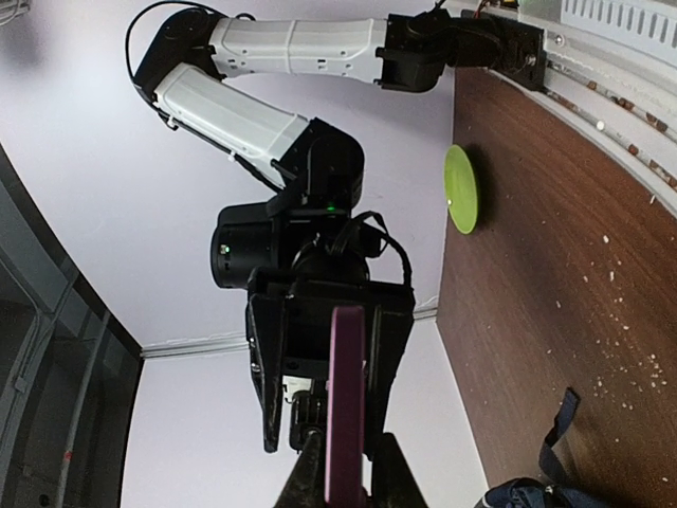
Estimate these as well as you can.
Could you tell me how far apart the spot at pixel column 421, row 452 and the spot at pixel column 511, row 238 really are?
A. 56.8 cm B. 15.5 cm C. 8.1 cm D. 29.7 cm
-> A. 56.8 cm
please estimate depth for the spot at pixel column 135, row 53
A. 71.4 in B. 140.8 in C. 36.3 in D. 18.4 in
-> D. 18.4 in
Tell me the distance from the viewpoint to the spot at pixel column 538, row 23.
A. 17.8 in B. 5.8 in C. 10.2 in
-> C. 10.2 in
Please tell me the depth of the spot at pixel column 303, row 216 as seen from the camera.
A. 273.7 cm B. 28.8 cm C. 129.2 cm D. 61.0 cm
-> B. 28.8 cm
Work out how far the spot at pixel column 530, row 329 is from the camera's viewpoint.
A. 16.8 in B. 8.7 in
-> A. 16.8 in
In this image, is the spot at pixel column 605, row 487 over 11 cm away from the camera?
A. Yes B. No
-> A. Yes
